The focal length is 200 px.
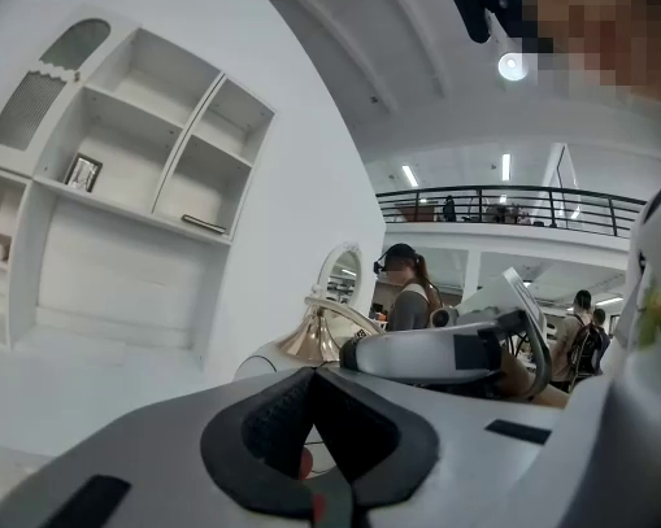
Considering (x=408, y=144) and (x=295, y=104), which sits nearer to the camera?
(x=295, y=104)

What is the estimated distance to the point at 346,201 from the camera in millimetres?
1624

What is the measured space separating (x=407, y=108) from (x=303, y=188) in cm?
486.3

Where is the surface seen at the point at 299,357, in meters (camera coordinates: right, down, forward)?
(-0.020, 0.062, 0.120)

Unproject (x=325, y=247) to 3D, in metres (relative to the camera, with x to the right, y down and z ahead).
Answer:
(-0.038, -0.127, 1.460)

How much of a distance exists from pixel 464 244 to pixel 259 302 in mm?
3934

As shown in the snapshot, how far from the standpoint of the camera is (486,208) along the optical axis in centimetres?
358.8

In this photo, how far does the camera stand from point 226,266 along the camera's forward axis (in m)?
0.668

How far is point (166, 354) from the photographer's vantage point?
612 mm

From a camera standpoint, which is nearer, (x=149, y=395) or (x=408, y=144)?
(x=149, y=395)

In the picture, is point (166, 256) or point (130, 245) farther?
point (166, 256)

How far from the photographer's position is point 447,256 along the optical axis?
3912mm

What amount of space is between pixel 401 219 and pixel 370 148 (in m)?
2.131

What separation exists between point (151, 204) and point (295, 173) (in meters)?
0.891

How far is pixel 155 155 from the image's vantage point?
0.575 m

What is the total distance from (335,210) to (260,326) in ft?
3.337

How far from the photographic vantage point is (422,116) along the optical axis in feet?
13.146

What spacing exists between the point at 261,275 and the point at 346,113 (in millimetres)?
5253

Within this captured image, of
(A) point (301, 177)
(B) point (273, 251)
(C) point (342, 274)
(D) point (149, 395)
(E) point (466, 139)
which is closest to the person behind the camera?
(D) point (149, 395)

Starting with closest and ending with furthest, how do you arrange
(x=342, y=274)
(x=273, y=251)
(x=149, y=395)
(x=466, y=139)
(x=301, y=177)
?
(x=149, y=395), (x=273, y=251), (x=301, y=177), (x=342, y=274), (x=466, y=139)

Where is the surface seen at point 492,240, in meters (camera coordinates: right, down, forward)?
(3.090, -0.461, 3.201)

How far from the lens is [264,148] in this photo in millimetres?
730

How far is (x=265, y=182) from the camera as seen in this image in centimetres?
101.0
